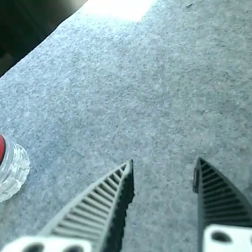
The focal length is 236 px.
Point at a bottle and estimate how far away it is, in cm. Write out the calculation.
Pixel: (2, 163)
Opposite edges: (10, 138), (10, 198)
Size in the image = 198 − 138 = 60 px
Physical size ≈ 5.6 cm
Depth = focal length × physical size ÷ size in the image = 236 × 5.6 ÷ 60 = 22.0 cm
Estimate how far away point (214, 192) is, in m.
0.102
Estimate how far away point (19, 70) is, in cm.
33.8
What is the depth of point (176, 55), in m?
0.258
